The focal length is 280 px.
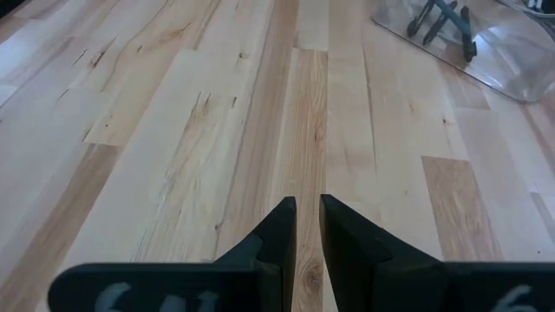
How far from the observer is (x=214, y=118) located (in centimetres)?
27.1

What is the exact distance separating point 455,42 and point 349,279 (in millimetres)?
418

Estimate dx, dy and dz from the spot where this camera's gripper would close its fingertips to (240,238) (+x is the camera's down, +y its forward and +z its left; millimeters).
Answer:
(39, 95, 39)

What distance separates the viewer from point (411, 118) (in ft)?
0.945

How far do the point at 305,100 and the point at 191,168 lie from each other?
136mm

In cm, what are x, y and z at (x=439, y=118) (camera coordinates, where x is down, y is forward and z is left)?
(-4.2, 29.1, -16.6)

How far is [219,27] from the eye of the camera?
14.30 inches

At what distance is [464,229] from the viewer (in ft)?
0.721

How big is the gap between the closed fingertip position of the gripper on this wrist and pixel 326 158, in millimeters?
147

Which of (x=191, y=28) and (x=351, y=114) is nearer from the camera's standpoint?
(x=351, y=114)

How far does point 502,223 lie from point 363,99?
165 mm

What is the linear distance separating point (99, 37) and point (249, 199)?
0.936ft

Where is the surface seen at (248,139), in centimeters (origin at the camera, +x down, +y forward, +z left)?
(-1.7, 25.8, 2.9)

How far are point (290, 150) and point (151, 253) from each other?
0.137m

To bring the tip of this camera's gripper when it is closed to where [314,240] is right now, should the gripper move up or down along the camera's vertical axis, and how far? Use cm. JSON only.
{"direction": "down", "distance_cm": 4.1}

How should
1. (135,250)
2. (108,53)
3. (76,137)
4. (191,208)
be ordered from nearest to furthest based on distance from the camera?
(135,250) → (191,208) → (76,137) → (108,53)

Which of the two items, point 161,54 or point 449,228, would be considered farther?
point 161,54

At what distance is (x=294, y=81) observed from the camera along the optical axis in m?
0.310

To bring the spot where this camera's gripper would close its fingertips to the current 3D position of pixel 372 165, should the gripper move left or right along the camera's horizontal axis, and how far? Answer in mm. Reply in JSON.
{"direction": "right", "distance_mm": 72}

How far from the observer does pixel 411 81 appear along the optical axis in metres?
0.323

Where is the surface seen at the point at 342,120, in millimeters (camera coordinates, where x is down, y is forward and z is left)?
(-38, 279, -61)

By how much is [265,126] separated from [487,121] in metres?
0.234

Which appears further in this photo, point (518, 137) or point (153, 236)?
point (518, 137)

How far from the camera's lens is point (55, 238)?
0.642 ft

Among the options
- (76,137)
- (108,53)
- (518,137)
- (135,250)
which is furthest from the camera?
(108,53)

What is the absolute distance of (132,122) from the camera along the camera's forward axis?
261mm

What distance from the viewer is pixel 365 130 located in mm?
274
